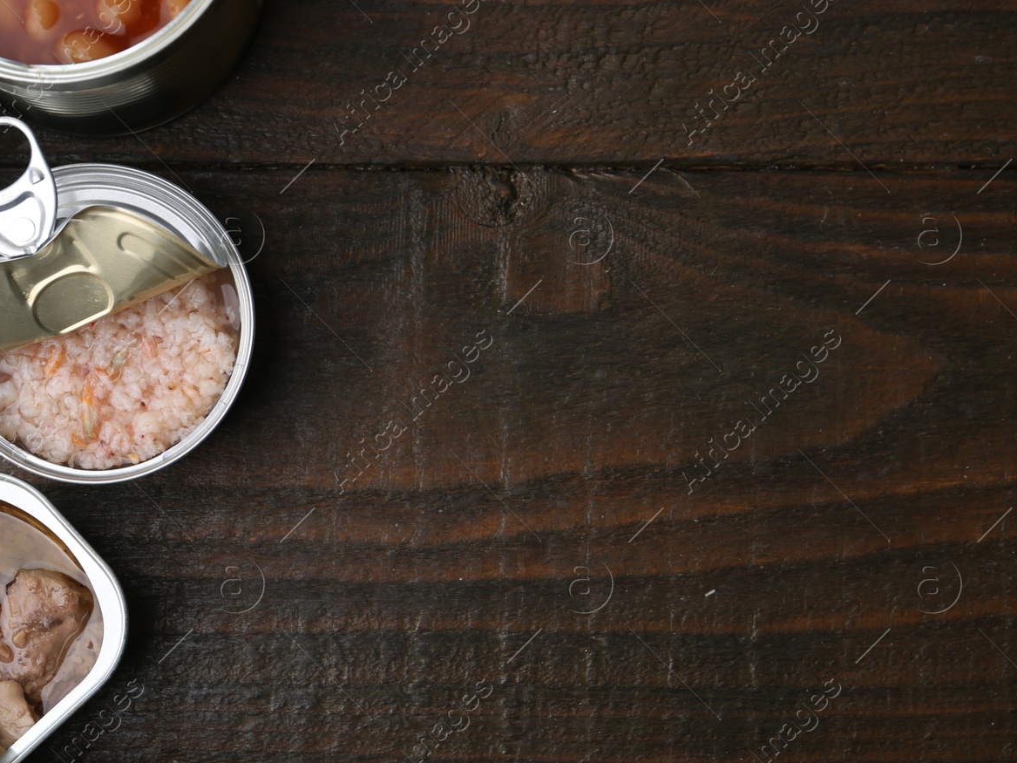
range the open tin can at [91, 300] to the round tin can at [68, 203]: 32 millimeters.
